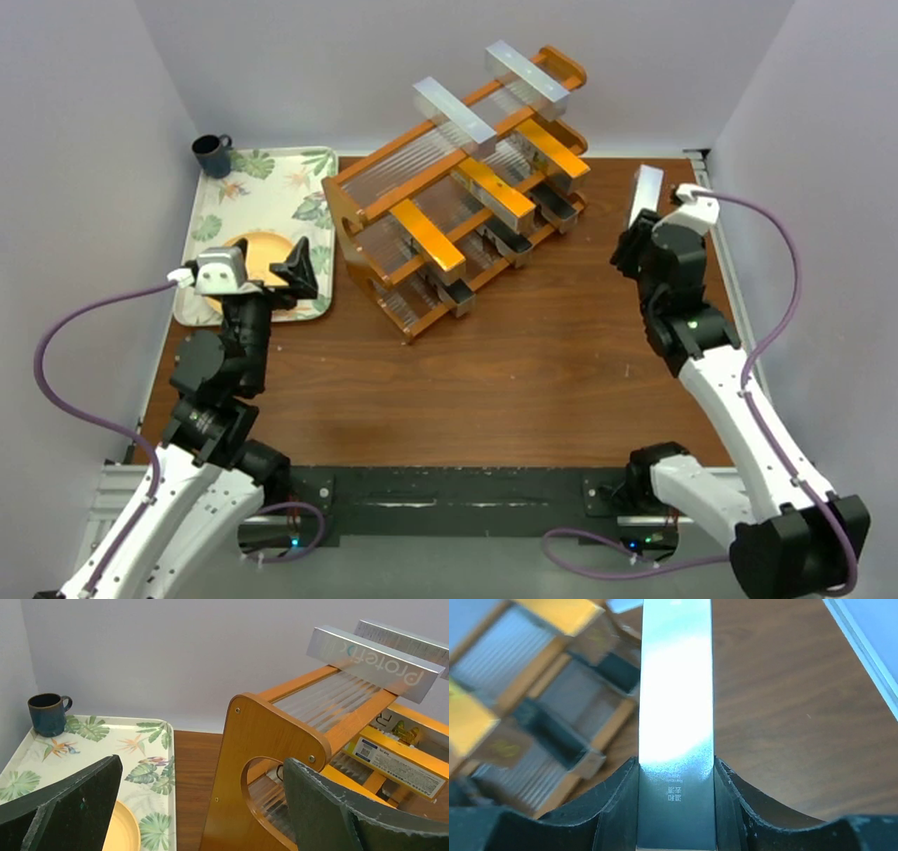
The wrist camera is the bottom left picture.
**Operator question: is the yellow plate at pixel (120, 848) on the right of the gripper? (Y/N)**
N.

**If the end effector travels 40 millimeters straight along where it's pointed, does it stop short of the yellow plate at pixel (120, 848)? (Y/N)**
Y.

